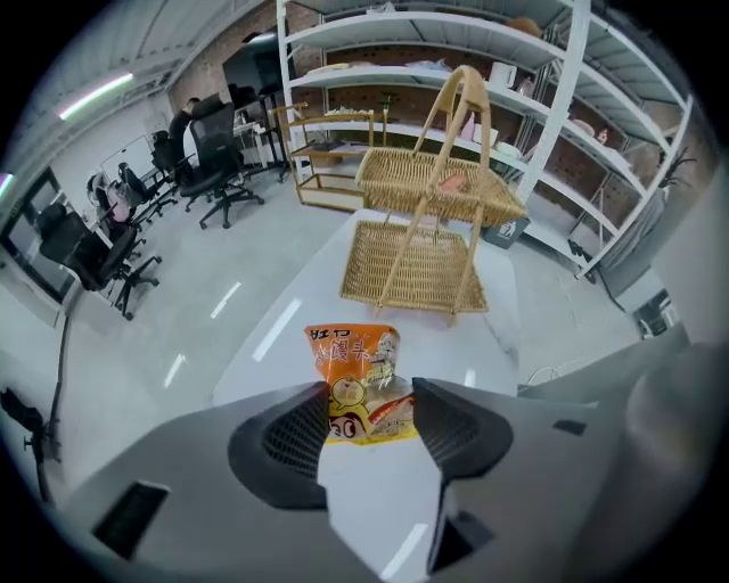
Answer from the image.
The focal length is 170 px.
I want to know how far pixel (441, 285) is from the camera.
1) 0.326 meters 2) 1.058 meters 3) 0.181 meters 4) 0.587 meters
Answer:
1
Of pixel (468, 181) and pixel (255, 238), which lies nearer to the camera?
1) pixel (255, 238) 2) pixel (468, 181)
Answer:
2
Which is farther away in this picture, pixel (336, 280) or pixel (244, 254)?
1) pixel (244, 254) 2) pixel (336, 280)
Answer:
1
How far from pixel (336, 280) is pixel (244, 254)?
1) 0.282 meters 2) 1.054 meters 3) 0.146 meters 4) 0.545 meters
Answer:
2
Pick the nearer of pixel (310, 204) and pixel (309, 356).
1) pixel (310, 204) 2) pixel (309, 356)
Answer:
2
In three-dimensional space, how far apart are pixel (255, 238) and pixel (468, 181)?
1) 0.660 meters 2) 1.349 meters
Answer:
2
